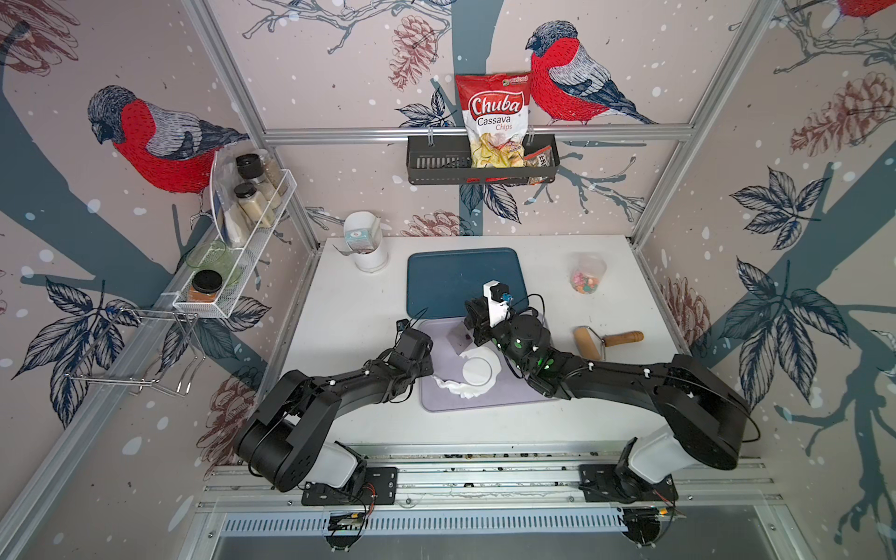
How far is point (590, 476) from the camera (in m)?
0.75
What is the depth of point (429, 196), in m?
1.15
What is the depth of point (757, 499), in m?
0.73
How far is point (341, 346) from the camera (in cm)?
97.6
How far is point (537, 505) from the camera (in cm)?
72.3
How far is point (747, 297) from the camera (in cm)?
80.3
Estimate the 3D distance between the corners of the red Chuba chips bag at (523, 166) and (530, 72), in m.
0.21
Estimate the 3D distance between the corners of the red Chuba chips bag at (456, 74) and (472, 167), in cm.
21.8
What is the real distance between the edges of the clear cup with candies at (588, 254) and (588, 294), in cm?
12.9
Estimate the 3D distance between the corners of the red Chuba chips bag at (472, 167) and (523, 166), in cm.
13.4
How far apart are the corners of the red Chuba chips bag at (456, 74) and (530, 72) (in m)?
0.17
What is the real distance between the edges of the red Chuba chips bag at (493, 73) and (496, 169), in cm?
21.7
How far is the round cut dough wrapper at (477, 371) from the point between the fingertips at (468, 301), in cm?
23.0
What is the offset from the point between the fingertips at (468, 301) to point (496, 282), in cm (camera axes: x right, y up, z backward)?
5.5, 5.0, 10.0
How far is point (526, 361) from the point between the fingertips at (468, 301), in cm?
20.9
